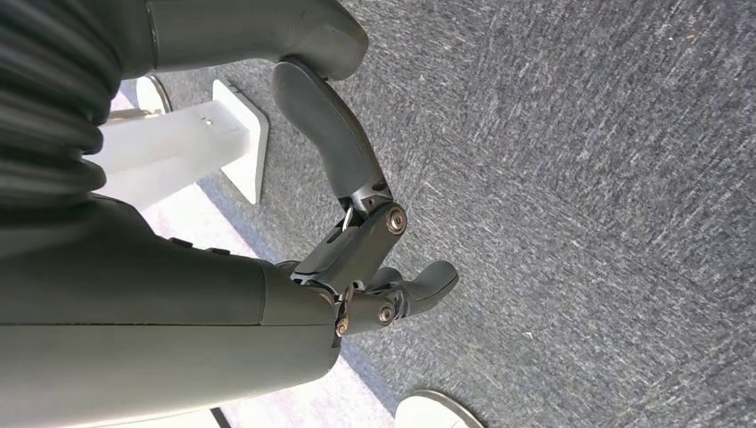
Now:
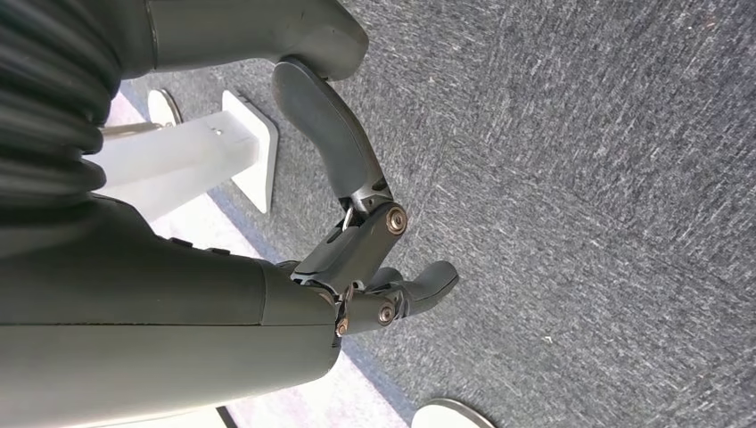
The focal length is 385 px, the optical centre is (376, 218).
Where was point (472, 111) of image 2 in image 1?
[460, 110]
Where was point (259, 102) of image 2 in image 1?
[250, 93]
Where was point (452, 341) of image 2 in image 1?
[436, 335]
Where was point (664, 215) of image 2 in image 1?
[641, 218]
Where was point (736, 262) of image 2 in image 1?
[706, 265]
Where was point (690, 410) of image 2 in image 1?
[659, 404]
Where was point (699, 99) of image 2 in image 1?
[677, 108]
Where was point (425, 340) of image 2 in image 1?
[410, 333]
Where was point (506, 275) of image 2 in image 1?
[490, 272]
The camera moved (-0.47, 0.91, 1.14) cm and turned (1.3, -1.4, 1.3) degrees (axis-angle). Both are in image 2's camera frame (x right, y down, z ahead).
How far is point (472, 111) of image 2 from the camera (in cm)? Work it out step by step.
Same point in image 1: (460, 110)
Lens distortion: small
With the camera's turn undone = (460, 110) rotated by (-1.3, 1.4, -1.3) degrees = (467, 117)
Shift in y = 117 - 111 = 6 px, too small to triangulate
Depth by eye ≈ 73.9 cm
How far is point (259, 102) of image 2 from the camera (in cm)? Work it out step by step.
Same point in image 1: (250, 93)
Lens distortion: small
With the camera's turn undone = (250, 93) rotated by (-1.3, 1.4, -1.3) degrees = (259, 106)
Shift in y = 106 - 102 = 4 px, too small to triangulate
Depth by eye ≈ 129.1 cm
